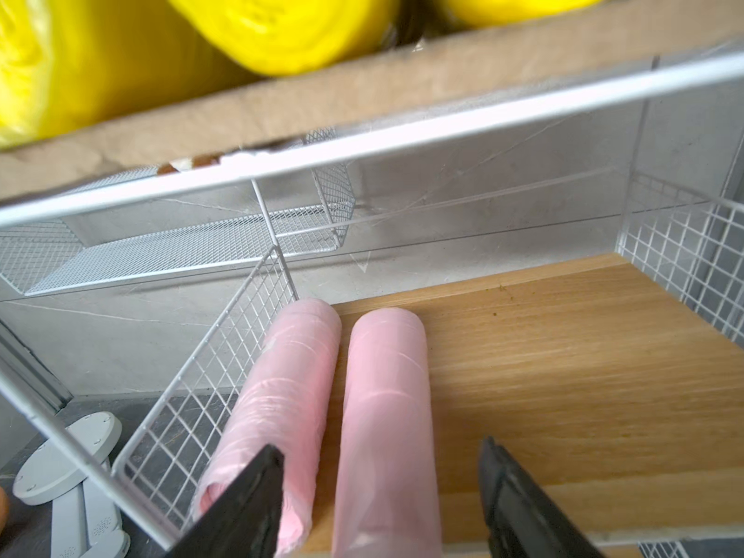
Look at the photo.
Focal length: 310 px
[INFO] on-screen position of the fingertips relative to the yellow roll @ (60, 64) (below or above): below
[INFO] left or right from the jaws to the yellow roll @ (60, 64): left
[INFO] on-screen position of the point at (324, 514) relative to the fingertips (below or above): below
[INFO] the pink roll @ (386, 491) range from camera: 4.3 inches
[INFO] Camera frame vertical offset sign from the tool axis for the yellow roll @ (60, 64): up
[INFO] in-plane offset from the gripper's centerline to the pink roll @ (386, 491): left: 0.0 inches and down: 0.9 inches
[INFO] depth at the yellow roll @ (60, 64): 2.1 inches
